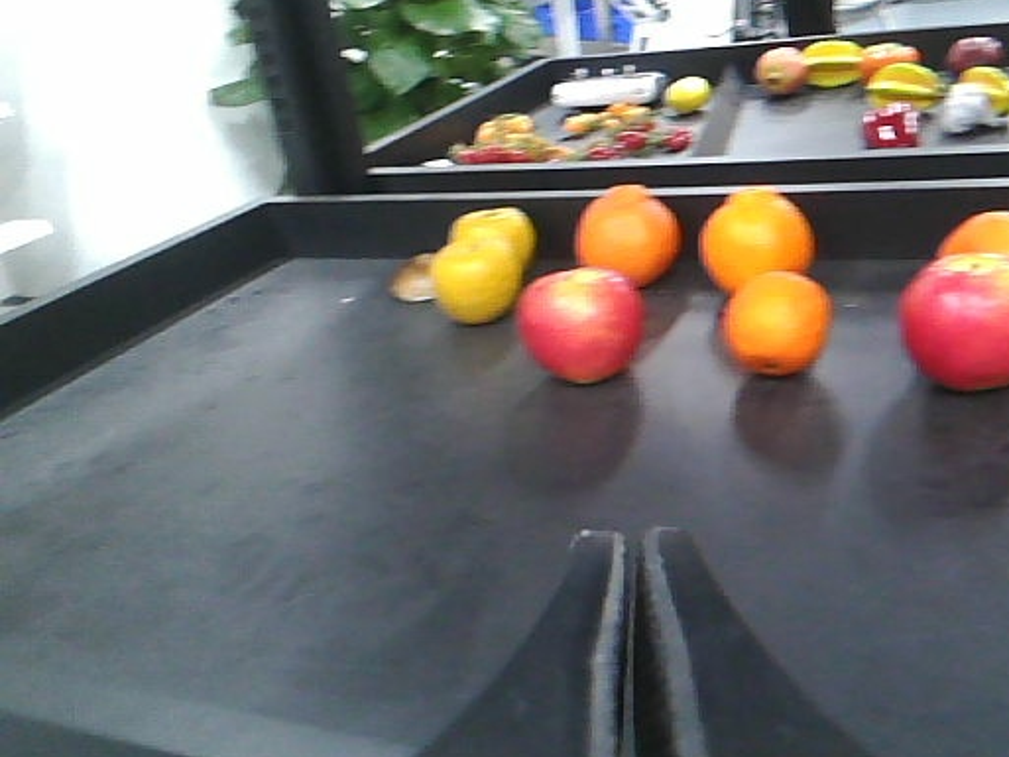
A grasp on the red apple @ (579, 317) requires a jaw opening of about four inches.
